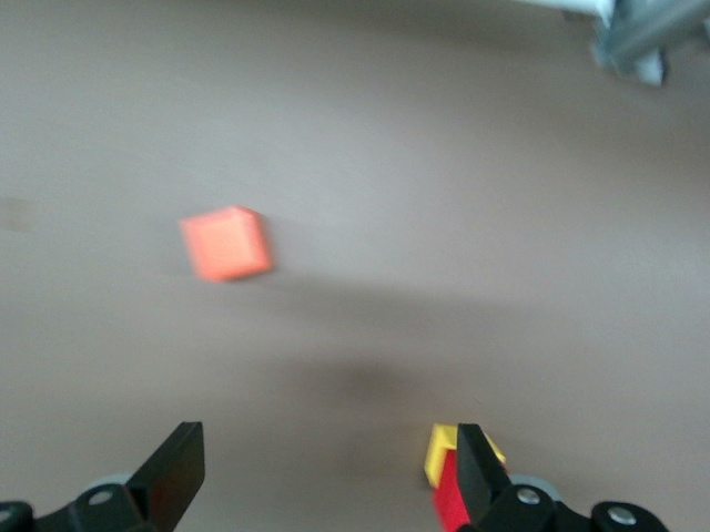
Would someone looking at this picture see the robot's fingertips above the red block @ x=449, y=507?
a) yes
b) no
a
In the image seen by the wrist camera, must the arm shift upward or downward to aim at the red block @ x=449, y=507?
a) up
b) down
b
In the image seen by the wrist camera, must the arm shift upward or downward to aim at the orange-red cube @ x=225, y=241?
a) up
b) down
a
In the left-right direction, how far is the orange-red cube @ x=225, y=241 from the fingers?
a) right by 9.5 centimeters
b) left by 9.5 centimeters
b
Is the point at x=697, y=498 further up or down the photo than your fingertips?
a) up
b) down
b
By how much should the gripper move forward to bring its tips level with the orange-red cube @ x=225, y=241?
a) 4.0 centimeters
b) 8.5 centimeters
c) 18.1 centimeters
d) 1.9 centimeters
c
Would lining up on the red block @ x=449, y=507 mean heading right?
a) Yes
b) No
a
